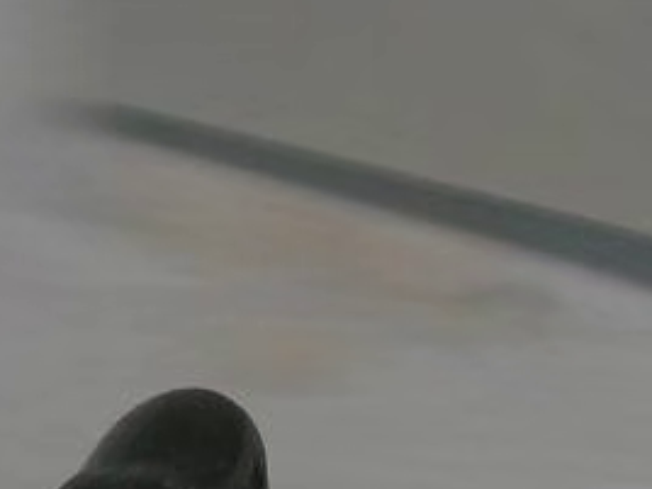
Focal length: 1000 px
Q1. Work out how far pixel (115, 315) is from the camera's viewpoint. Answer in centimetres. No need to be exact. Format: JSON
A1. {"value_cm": 23}

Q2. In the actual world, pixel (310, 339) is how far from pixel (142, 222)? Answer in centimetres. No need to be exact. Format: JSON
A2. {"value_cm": 4}

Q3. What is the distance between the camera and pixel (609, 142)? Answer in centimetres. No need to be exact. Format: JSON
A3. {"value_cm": 18}

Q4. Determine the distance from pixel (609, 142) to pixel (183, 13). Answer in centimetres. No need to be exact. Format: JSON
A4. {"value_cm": 9}

